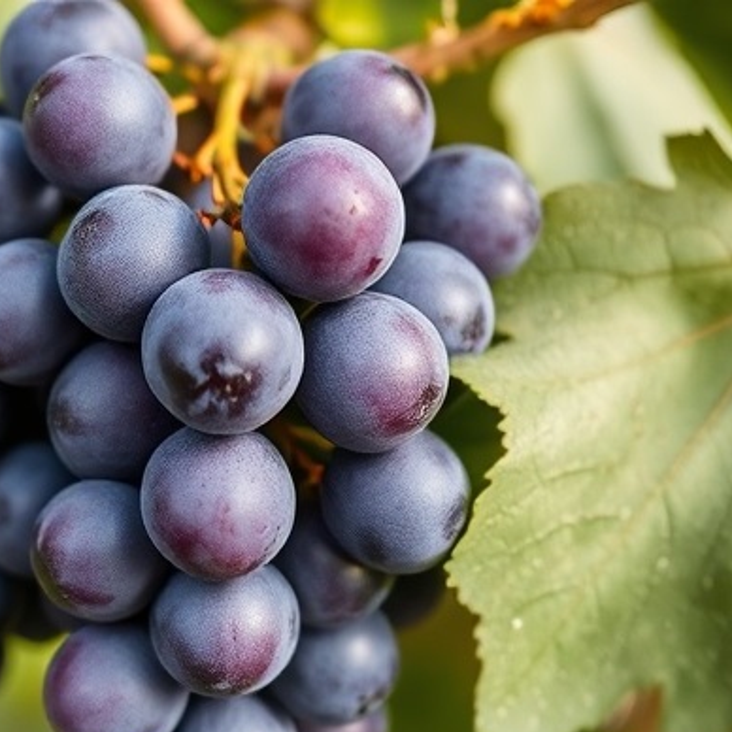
i need the depth for the grape located at <323, 217>
Reply in plain English. -> The picture puts the grape located at <323, 217> at a depth of 8.2 inches.
What's the grasp width for the grape located at <323, 217>? Reply in plain English. -> Measured across, the grape located at <323, 217> comes to 0.7 inches.
